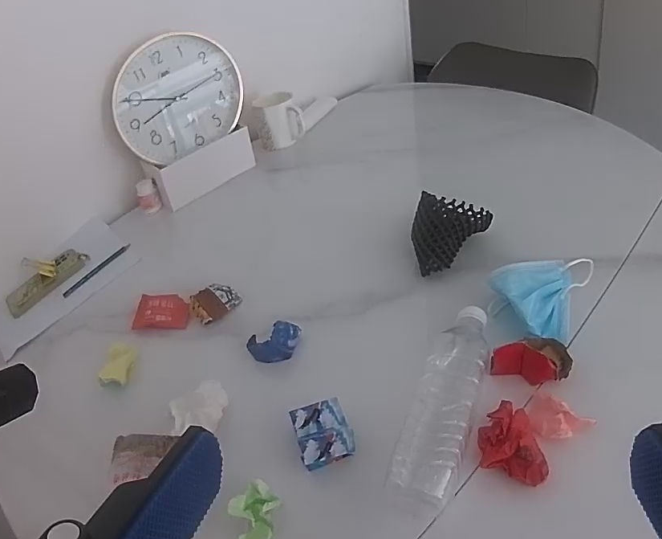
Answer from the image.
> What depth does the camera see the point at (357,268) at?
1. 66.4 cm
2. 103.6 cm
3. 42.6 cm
1. 66.4 cm
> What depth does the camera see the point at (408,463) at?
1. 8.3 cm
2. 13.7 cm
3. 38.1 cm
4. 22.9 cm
3. 38.1 cm
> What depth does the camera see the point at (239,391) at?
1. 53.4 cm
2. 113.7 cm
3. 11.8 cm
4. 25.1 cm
1. 53.4 cm
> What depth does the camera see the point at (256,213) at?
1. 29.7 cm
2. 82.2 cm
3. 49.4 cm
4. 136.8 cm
2. 82.2 cm
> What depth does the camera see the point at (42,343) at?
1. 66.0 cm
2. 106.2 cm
1. 66.0 cm
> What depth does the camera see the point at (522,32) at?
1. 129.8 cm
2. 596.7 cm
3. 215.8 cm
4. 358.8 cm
3. 215.8 cm
